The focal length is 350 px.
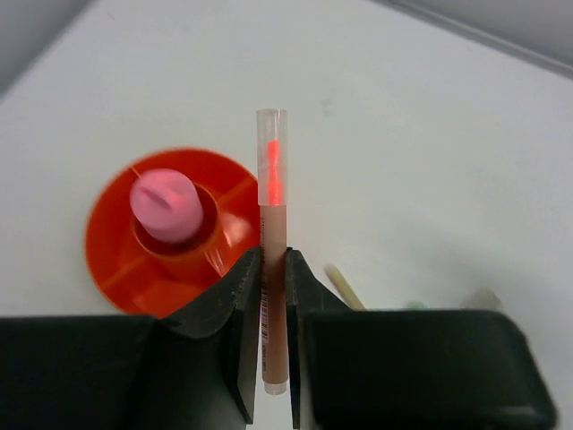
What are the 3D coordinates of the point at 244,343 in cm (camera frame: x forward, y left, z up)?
(9.2, 1.2, -3.3)

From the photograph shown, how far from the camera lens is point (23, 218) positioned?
0.360 meters

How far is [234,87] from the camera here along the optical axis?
45.5 cm

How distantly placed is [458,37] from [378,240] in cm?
38.9

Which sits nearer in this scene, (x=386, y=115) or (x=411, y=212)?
(x=411, y=212)

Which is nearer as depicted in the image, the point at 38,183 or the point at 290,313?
the point at 290,313

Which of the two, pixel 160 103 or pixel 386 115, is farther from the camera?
pixel 386 115

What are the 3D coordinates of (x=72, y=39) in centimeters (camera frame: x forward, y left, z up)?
(45.3, 28.4, 22.9)

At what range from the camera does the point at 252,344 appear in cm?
11.2

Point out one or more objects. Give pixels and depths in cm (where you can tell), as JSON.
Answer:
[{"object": "clear cap", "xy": [273, 171]}, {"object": "orange bowl", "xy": [112, 255], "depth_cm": 29.8}]

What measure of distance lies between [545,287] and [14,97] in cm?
65.9

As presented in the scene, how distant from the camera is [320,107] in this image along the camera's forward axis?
18.08 inches

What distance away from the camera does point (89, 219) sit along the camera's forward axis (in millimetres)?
281

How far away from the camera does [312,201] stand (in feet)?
1.330

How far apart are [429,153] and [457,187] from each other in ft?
0.182

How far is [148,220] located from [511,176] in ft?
1.470

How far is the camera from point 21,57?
1.461ft

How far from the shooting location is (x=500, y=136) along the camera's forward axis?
0.477 metres
